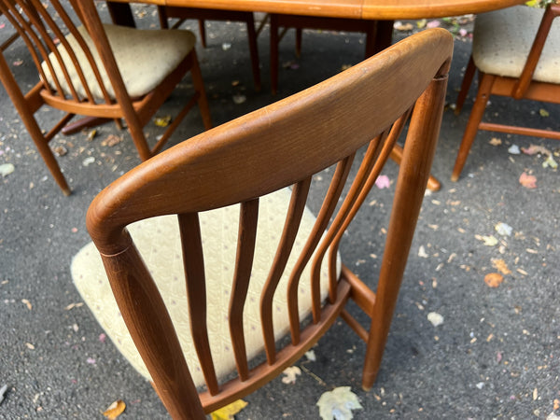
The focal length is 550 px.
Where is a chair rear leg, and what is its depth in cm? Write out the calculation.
Location: (404, 217)
Edges: (365, 388), (446, 66)
Span in pixels = √((446 - 365)² + (388 - 66)²) = 332 px
Actual span ≈ 55.3 cm
Distance = focal length · actual span / span in pixels = 550 · 55.3 / 332 = 91.6 cm
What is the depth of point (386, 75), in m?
0.654
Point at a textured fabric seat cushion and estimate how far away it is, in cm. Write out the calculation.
Location: (217, 281)
Edges: (85, 301), (339, 259)
Span in pixels = √((339 - 85)² + (301 - 259)²) = 257 px
Actual span ≈ 51.7 cm
Distance = focal length · actual span / span in pixels = 550 · 51.7 / 257 = 110.6 cm
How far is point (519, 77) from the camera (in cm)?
158.3
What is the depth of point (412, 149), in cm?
83.7
